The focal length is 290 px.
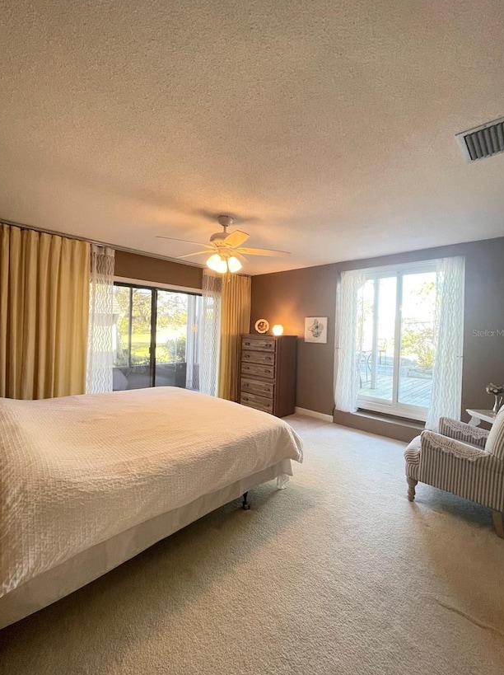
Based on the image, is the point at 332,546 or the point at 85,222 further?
the point at 85,222

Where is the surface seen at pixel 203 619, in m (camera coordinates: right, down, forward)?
(-0.23, 1.36, 1.42)

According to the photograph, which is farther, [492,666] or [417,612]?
[417,612]

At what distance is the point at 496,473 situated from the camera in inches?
79.9

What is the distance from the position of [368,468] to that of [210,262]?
2636 millimetres

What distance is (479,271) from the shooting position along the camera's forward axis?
3.30 m

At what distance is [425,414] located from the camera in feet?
12.4

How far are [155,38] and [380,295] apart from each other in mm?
3939

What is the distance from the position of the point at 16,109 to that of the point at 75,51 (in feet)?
1.79

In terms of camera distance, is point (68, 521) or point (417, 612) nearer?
point (68, 521)

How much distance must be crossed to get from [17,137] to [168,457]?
1.97m

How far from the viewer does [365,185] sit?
6.68 feet

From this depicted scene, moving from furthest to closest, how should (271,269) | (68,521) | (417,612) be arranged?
(271,269)
(417,612)
(68,521)

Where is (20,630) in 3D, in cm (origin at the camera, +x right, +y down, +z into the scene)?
(-107, 134, 134)

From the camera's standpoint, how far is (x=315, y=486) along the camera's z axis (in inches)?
105

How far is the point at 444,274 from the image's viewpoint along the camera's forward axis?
11.5 feet

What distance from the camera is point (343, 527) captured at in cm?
212

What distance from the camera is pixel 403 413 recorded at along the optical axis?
3.99 m

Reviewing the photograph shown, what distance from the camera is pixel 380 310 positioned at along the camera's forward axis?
4235mm

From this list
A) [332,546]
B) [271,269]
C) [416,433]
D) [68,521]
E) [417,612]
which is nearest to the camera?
[68,521]

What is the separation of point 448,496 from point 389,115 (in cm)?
290

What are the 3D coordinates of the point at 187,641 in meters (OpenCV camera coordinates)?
(-0.29, 1.37, 1.32)

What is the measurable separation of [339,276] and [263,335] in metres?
1.55
